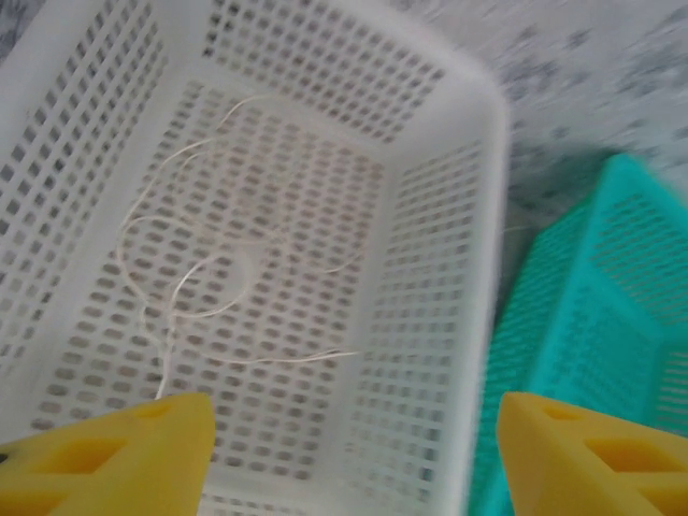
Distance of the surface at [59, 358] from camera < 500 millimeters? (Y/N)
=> Y
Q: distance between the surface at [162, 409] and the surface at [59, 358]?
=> 213 millimeters
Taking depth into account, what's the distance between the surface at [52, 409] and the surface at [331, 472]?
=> 175 millimeters
